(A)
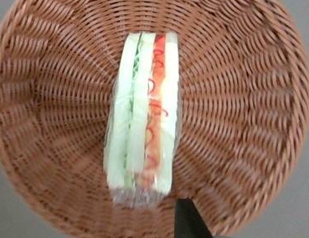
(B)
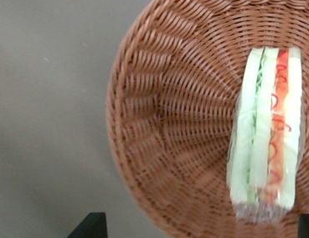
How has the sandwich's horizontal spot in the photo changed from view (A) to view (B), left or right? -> right
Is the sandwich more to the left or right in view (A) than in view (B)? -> left
